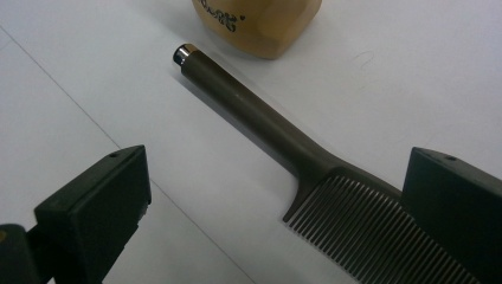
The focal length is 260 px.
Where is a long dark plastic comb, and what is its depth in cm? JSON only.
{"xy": [347, 214], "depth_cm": 13.7}
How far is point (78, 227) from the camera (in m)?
0.06
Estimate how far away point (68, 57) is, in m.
0.19
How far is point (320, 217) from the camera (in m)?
0.14
